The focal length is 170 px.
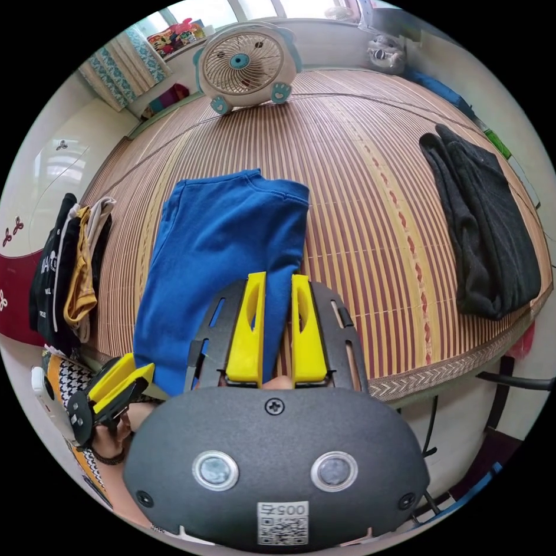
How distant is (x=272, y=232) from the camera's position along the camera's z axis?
176 millimetres

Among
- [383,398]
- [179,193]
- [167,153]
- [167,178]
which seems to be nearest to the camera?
[383,398]

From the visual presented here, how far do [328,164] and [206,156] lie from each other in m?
0.250

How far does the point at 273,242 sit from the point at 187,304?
125 millimetres

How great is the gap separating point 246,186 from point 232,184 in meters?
0.023

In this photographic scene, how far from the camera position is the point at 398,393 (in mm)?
125

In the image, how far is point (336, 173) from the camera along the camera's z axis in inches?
7.98

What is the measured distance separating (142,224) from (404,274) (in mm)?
452

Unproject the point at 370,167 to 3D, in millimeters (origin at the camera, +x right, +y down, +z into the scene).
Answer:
(139, -168, 194)

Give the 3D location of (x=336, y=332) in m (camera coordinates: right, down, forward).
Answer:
(0.029, 0.026, 0.075)

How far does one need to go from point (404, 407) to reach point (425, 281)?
0.164 m

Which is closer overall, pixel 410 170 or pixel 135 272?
pixel 410 170

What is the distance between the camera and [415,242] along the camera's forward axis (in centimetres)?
15.8

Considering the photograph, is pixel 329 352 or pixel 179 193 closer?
pixel 329 352

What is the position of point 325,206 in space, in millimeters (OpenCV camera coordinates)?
(60, -91, 193)

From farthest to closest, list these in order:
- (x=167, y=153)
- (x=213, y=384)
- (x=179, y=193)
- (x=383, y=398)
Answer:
(x=167, y=153), (x=179, y=193), (x=383, y=398), (x=213, y=384)

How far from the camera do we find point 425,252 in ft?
0.501

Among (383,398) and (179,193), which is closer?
(383,398)

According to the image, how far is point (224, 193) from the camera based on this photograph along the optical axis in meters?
0.203

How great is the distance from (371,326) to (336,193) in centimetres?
17.0

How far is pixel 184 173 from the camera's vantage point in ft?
0.897

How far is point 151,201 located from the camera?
0.904ft

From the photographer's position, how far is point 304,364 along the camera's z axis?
6.3 centimetres
